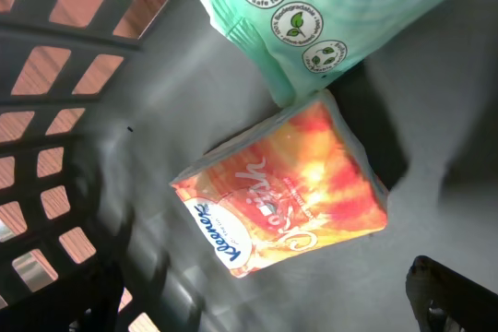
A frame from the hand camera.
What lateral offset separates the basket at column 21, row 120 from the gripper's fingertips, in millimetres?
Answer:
left: 100 mm
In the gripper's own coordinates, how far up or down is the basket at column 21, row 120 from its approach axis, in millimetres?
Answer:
up: 35 mm
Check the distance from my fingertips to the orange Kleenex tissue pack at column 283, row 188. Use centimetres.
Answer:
around 2.9 cm
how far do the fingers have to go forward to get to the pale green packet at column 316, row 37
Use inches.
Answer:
around 0.9 in
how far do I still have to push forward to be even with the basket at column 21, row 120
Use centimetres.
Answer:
around 4.9 cm
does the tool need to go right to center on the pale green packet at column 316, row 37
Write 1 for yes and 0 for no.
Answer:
1
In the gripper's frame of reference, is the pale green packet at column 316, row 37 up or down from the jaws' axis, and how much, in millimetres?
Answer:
up: 68 mm
